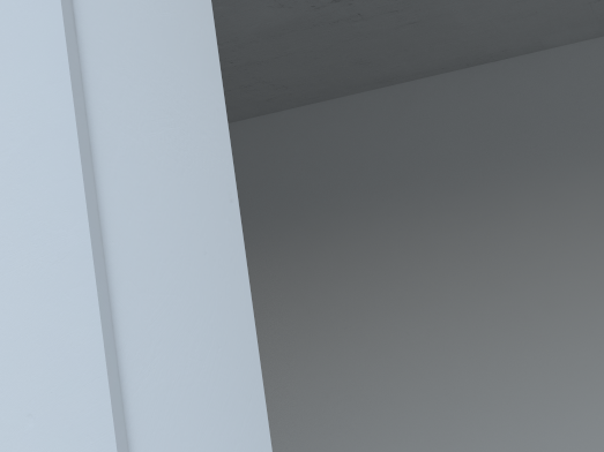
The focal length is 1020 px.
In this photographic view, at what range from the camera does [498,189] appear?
6.79 meters

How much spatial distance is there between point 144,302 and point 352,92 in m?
6.19

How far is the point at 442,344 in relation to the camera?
269 inches

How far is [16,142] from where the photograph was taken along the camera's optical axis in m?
1.53

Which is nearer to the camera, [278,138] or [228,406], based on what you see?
[228,406]

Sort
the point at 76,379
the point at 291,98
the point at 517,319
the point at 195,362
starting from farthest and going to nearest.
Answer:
the point at 291,98, the point at 517,319, the point at 76,379, the point at 195,362

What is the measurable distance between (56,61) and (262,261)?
19.4 feet

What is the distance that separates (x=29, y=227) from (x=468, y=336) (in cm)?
554

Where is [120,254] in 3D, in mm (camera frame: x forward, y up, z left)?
(1083, -30, 189)

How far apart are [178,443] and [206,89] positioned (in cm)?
48

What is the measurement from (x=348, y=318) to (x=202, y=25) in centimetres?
582

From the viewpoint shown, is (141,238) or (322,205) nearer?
(141,238)

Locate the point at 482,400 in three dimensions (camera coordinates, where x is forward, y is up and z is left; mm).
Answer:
(6713, -1164, -1199)

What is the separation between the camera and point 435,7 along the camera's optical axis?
566cm

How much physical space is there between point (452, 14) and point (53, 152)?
460 centimetres

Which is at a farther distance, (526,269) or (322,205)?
(322,205)

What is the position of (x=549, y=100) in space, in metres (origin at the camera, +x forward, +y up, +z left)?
(6.71, 0.82, -1.62)

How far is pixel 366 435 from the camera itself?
6994 mm

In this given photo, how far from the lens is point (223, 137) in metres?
1.38

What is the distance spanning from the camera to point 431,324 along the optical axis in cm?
689

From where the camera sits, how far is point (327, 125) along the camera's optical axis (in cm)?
729

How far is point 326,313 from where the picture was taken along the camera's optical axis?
23.5 feet

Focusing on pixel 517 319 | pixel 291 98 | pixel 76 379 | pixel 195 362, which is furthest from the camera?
pixel 291 98
